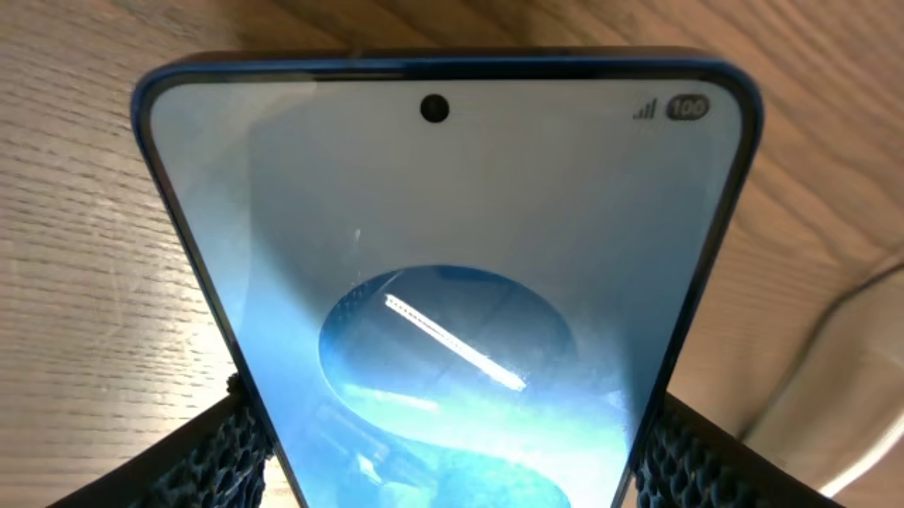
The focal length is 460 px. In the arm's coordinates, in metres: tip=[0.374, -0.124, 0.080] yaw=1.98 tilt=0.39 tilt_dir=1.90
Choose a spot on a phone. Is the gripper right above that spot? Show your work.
Phone: at (449, 210)
Where the gripper would land: (450, 416)
Offset right in the image: about -0.006 m
Offset up in the image: about 0.053 m
Image right, in the arm's axes = (cos(yaw), sin(yaw)) = (cos(1.98), sin(1.98)) = (-0.398, 0.917)
Image up, in the arm's axes = (-sin(yaw), cos(yaw)) = (-0.917, -0.398)
Move = offset right * image right + offset up * image up = -0.006 * (-0.398, 0.917) + 0.053 * (-0.917, -0.398) = (-0.046, -0.027) m
Goal = tip + move = (0.374, -0.124) + (-0.046, -0.027) = (0.328, -0.151) m
Length of the move = sqrt((-0.046)^2 + (-0.027)^2) = 0.053 m
Lined up (within 0.02 m)? 0.053 >= 0.02, so no
